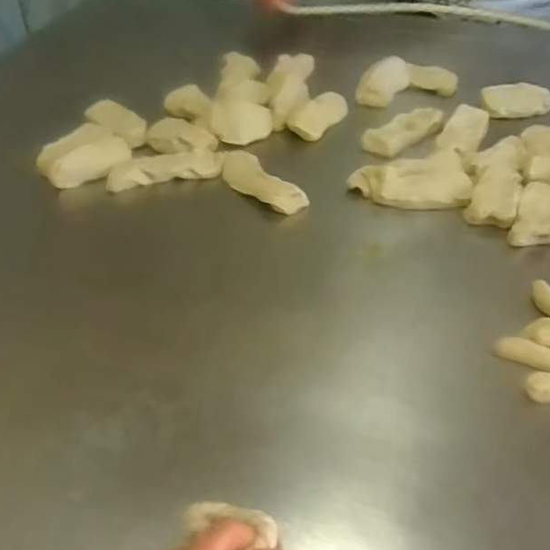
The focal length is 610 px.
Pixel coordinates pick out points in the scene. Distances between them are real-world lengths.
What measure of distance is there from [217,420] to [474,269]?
32.0 cm

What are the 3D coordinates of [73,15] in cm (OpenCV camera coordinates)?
(-42.5, -54.7, 131.6)

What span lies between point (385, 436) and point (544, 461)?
0.409 feet

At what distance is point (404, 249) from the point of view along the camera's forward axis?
2.189 ft

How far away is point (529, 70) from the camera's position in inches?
50.83

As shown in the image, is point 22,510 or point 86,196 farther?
point 86,196

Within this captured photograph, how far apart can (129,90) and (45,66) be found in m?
0.26

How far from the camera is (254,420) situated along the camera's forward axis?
49.7cm

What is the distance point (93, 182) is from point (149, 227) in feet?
0.29

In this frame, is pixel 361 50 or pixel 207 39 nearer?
pixel 361 50

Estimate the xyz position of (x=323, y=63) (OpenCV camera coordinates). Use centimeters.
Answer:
(10.3, -45.3, 131.1)

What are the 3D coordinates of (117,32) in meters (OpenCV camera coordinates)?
(-0.361, -0.556, 1.426)

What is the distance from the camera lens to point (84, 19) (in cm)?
133.7

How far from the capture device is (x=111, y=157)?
29.73 inches

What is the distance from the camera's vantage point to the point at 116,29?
1423mm

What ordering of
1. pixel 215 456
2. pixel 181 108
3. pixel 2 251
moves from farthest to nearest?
pixel 2 251 > pixel 181 108 > pixel 215 456

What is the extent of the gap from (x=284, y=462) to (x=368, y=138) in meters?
0.47

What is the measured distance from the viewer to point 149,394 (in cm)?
50.9

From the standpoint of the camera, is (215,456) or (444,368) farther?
(444,368)

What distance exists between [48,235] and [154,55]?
93.0 centimetres

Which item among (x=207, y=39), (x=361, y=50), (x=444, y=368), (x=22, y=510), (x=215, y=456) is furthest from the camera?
(x=207, y=39)

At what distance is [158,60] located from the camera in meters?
1.54

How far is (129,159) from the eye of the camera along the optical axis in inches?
30.04
